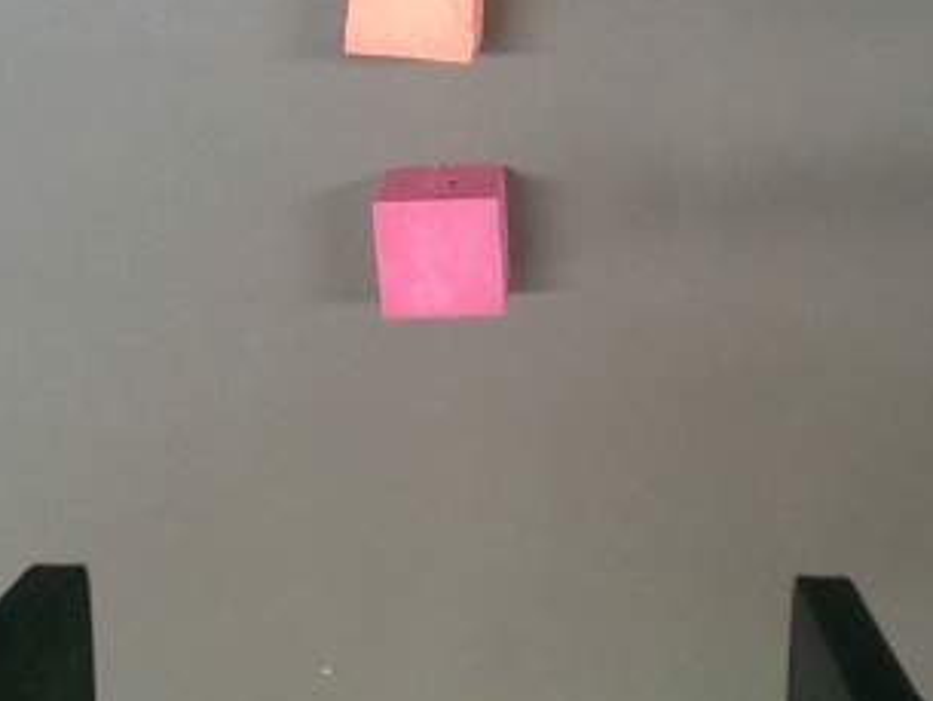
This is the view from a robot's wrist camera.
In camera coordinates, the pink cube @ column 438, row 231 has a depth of 56.2 cm.
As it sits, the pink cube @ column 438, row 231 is 5.8 cm tall.
